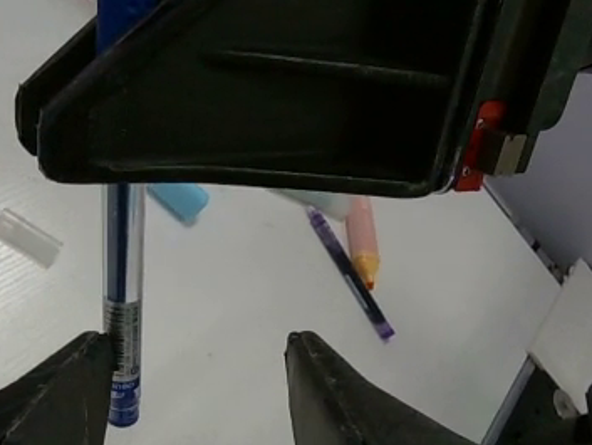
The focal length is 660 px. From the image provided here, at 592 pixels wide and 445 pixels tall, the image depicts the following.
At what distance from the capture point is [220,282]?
1.440 feet

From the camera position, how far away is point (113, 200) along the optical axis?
0.427ft

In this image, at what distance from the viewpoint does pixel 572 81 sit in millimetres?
140

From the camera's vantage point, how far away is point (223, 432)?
0.386 m

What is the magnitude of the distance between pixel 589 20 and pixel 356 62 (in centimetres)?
4.6

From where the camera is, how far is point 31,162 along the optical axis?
39.2 cm

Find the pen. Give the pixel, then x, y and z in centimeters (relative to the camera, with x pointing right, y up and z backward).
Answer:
(121, 244), at (-3.6, -0.5, -13.3)

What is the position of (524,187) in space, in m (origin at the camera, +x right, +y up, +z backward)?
(0.248, 0.037, -0.757)

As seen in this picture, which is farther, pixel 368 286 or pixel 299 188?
pixel 368 286

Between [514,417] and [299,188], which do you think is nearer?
[299,188]

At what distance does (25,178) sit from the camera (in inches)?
15.14

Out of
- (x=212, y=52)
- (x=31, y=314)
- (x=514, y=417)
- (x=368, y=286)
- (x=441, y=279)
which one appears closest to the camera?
(x=212, y=52)

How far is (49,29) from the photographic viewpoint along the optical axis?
451mm

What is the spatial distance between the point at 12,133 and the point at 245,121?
0.316 meters

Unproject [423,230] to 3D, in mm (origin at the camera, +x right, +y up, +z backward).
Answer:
(113, -9, -610)

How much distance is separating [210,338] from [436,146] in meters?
0.299

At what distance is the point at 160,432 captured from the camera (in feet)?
1.181

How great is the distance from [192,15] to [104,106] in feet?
0.072
